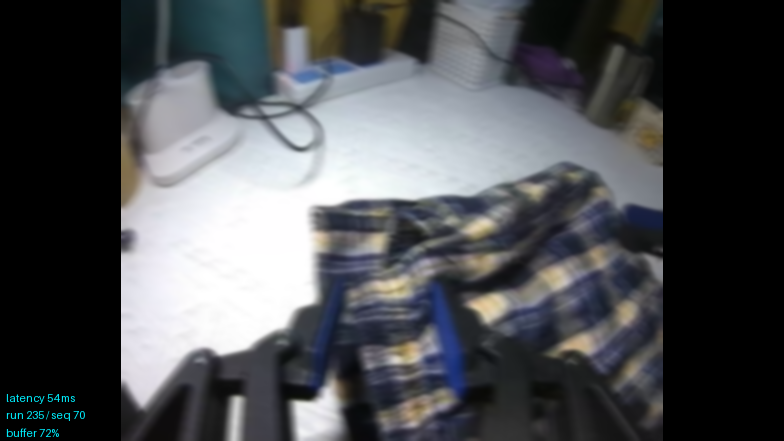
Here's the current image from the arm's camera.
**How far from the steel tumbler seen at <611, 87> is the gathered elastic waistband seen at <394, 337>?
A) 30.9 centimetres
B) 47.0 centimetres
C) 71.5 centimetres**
B)

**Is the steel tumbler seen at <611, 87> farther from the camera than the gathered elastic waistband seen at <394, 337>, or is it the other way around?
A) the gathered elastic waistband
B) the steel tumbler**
B)

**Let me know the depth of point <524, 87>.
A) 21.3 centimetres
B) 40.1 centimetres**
B)

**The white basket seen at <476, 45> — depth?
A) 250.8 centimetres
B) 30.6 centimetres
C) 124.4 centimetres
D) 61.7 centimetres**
B)

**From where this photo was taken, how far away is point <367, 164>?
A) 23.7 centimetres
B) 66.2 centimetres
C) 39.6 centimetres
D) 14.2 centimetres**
A)

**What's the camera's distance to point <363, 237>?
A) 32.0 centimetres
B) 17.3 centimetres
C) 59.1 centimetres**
B)

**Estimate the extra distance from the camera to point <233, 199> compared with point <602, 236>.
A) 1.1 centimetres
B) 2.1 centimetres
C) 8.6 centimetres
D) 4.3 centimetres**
D)

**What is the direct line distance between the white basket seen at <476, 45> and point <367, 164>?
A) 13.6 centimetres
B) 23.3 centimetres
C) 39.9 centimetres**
B)

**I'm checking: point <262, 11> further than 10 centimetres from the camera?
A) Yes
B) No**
A)

